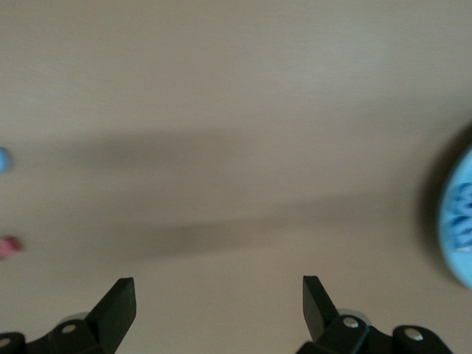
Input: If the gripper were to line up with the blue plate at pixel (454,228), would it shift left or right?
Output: right
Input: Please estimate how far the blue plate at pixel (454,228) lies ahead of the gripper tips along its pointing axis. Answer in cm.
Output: 10.3
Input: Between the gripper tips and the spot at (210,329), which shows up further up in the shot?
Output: the gripper tips
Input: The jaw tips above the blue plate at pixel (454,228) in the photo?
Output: no
